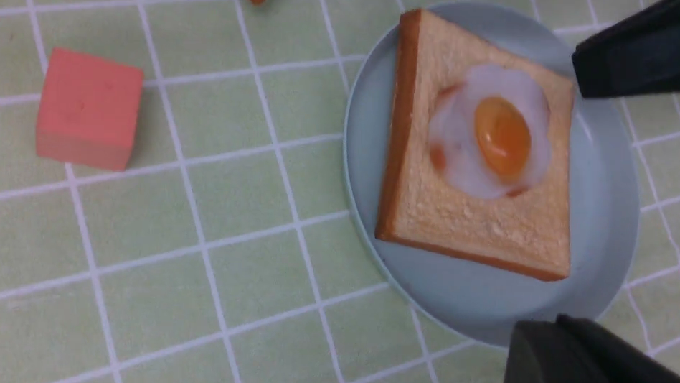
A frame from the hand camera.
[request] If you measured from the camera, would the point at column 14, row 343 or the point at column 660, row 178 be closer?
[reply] the point at column 14, row 343
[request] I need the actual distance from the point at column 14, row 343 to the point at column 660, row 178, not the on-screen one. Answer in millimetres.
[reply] 384 mm
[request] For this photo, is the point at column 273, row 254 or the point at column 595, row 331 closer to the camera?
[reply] the point at column 595, row 331
